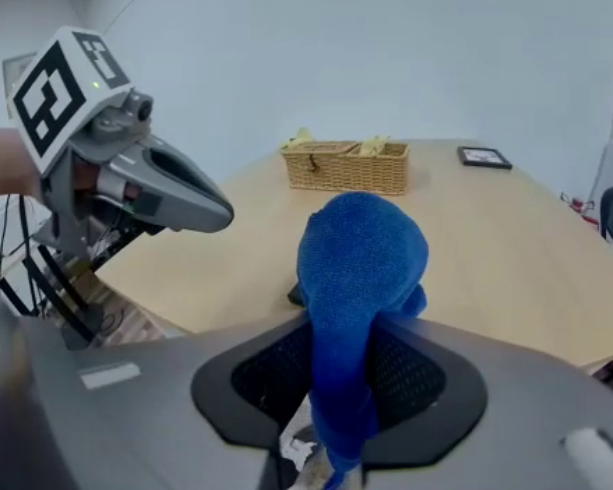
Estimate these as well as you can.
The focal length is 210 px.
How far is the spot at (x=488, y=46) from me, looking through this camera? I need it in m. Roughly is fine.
~0.44 m
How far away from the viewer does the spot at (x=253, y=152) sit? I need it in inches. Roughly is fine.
~46 in
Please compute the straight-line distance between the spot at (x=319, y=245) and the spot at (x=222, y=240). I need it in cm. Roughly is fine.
~35 cm
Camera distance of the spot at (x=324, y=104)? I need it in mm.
~878 mm
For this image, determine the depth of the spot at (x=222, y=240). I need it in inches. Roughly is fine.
~16 in
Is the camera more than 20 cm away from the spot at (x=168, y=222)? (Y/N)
N
